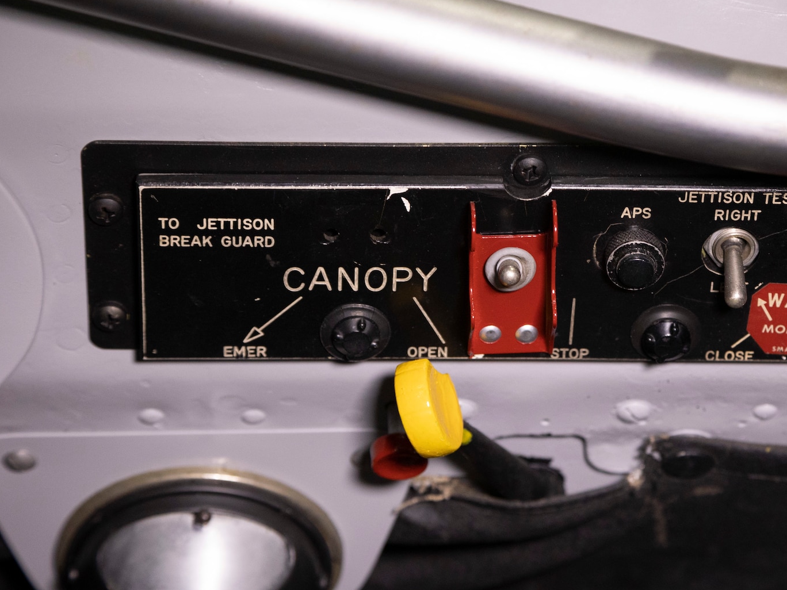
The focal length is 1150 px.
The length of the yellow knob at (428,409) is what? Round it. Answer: about 1 inch
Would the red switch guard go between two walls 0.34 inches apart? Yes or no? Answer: no
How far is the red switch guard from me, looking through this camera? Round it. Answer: about 11 inches
